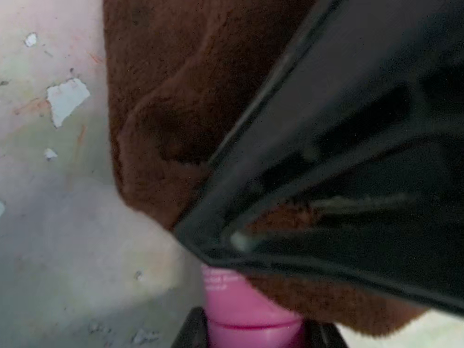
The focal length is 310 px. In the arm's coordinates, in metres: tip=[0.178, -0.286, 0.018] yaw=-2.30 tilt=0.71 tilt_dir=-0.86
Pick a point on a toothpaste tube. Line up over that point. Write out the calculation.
Toothpaste tube: at (253, 347)
Spot straight below the gripper: (258, 309)
Error right in the image ≈ -0.002 m
Error up in the image ≈ -0.005 m
Image right, in the arm's axes = (cos(yaw), sin(yaw)) = (cos(-2.30), sin(-2.30)) = (-0.666, -0.746)
Image up, in the arm's axes = (-sin(yaw), cos(yaw)) = (0.746, -0.666)
Move = error right * image right + error up * image up = -0.002 * (-0.666, -0.746) + (-0.005) * (0.746, -0.666) = (-0.002, 0.005) m
Target = tip + move = (0.178, -0.286) + (-0.002, 0.005) = (0.176, -0.281) m
Distance to move = sqrt((-0.002)^2 + 0.005^2) = 0.005 m
Lined up to begin with (within 0.02 m)? 0.005 < 0.02, so yes
